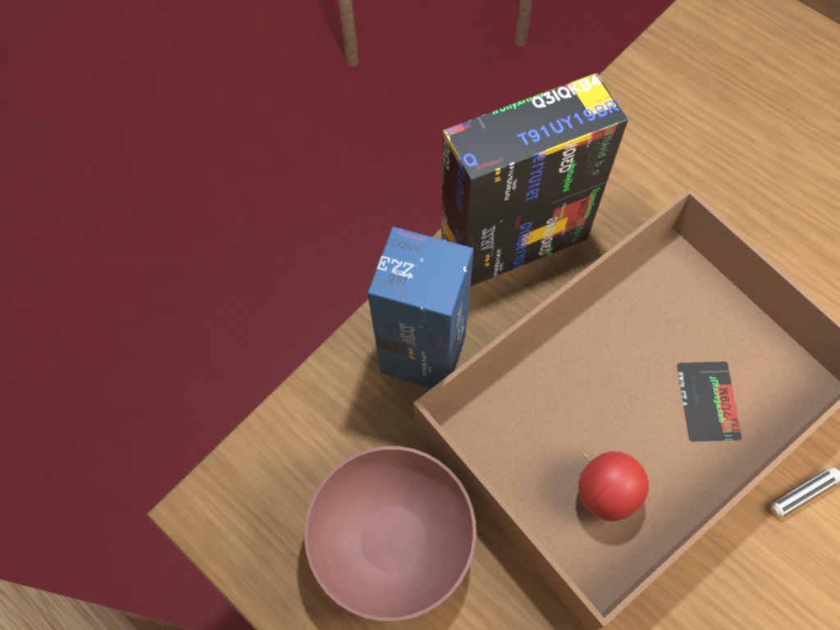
In the real scene, the screwdriver located at <805, 492> and the bowl located at <390, 533> are separated by 410 mm, point to point.
The segment joining the card located at <709, 401> and the box located at <529, 175> has a length of 314 mm.
The spot at pixel <566, 300> and the spot at pixel <682, 3> are 490 mm apart.
